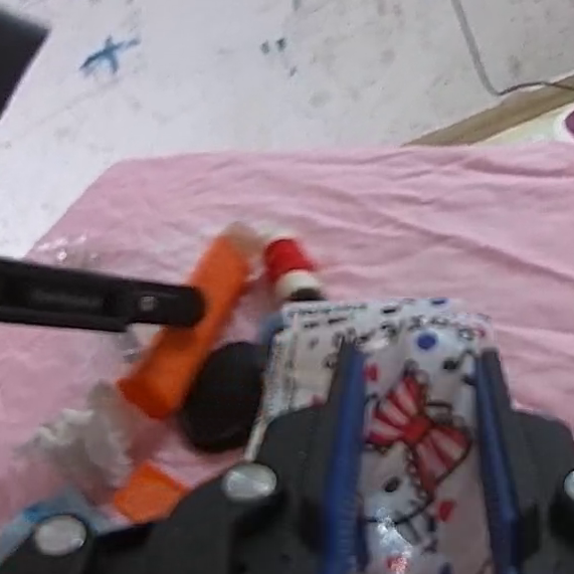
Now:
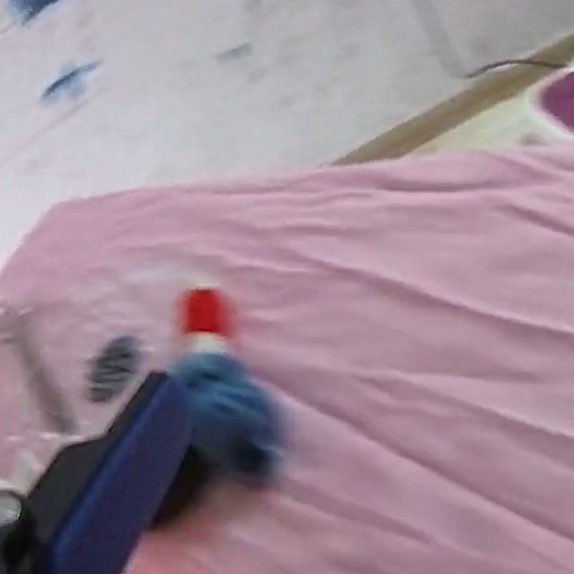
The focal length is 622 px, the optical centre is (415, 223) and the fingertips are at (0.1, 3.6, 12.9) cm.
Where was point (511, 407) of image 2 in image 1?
out of view
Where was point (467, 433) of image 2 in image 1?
[563, 378]
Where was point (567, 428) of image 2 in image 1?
out of view
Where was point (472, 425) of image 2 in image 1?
[568, 371]
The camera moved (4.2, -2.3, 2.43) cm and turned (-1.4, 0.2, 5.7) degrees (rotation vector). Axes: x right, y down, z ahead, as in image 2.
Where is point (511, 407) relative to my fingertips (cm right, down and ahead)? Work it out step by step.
Same point in image 1: out of view, so can't triangulate
Estimated depth ~ 19.5 cm
Right of the camera ~ 3.1 cm
Down from the camera ~ 6.0 cm
Offset = (right, down, depth) - fingertips = (3.1, 6.0, 19.5) - (0.1, 3.6, 12.9) = (3.0, 2.4, 6.6) cm
Between the fingers? no
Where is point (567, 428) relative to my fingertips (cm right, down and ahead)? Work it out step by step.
Same point in image 1: out of view, so can't triangulate
Estimated depth ~ 18.3 cm
Right of the camera ~ 4.7 cm
Down from the camera ~ 6.4 cm
Offset = (right, down, depth) - fingertips = (4.7, 6.4, 18.3) - (0.1, 3.6, 12.9) = (4.6, 2.8, 5.4) cm
Between the fingers? no
